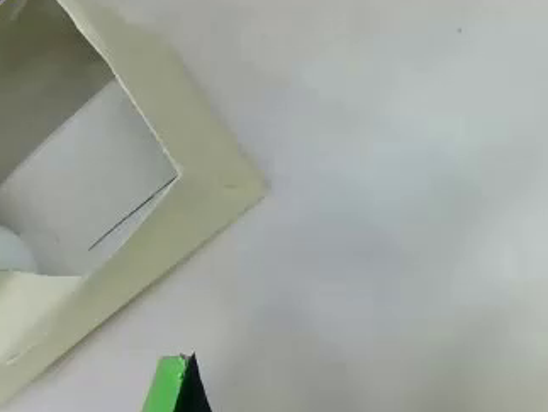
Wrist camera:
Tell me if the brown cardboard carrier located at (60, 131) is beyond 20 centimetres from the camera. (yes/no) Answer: yes
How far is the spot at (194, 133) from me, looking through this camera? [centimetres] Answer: 20.3 centimetres
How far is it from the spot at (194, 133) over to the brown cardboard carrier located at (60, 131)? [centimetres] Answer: 10.8 centimetres
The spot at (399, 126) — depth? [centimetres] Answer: 23.8 centimetres
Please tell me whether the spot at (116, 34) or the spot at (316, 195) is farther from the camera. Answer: the spot at (316, 195)
